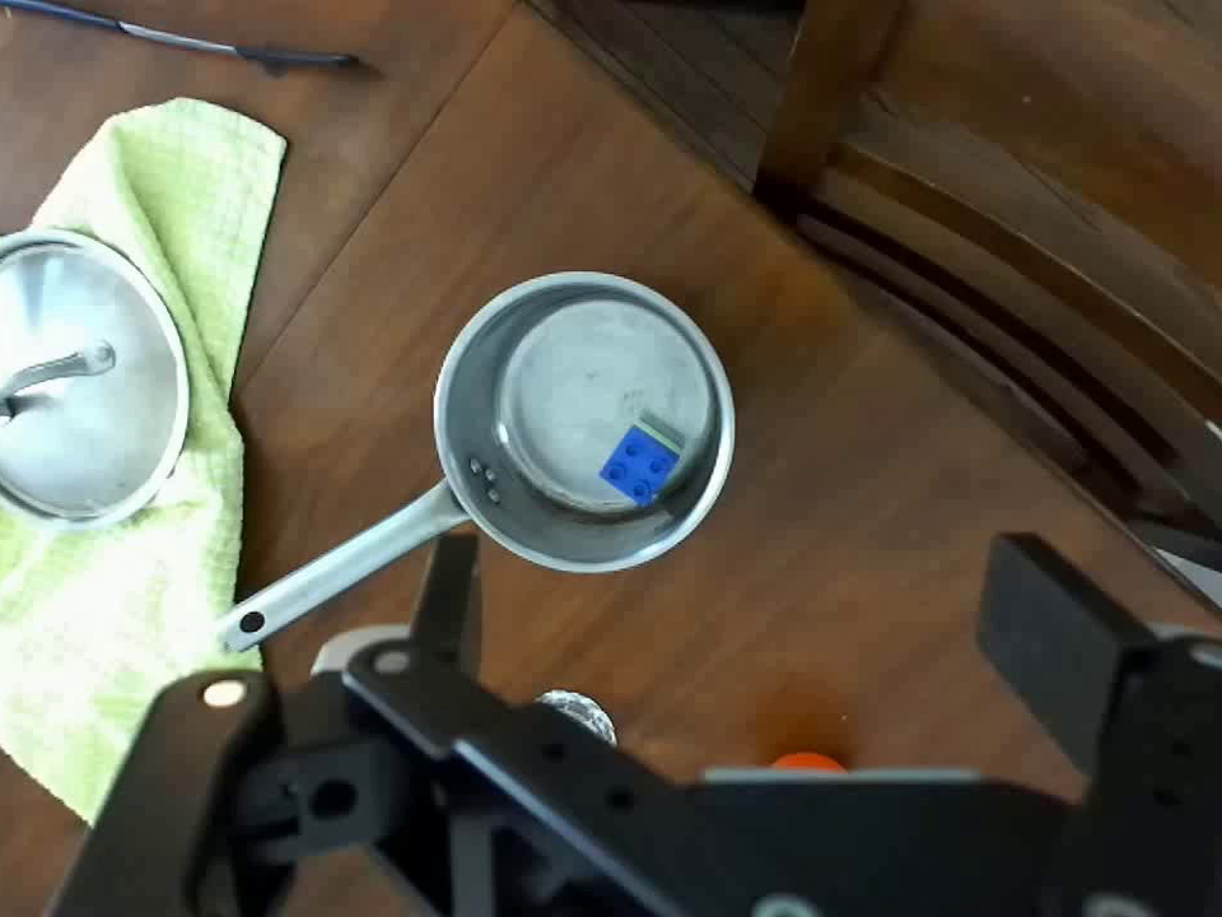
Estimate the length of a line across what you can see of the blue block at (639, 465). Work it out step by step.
Actual size ~ 3.4 cm
Opposite edges: (622, 492), (657, 439)
Size in the image = sqrt((657 - 622)**2 + (492 - 439)**2) = 64 px
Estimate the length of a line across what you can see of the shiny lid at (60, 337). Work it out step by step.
Actual size ~ 18.2 cm
Opposite edges: (60, 231), (60, 524)
Size in the image = 524 - 231 = 293 px
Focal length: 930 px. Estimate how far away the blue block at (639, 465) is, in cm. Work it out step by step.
Depth = focal length * actual size / size in the image = 930 * 3.4 / 64 = 49.4 cm
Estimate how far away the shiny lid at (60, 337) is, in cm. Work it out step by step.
Depth = focal length * actual size / size in the image = 930 * 18.2 / 293 = 57.8 cm
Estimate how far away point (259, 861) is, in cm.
11.0
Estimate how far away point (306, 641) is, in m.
0.627
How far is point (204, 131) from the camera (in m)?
0.549
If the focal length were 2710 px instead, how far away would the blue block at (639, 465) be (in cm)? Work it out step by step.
Depth = focal length * actual size / size in the image = 2710 * 3.4 / 64 = 144.0 cm
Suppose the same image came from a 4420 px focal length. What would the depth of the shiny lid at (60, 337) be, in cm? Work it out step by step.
Depth = focal length * actual size / size in the image = 4420 * 18.2 / 293 = 274.6 cm
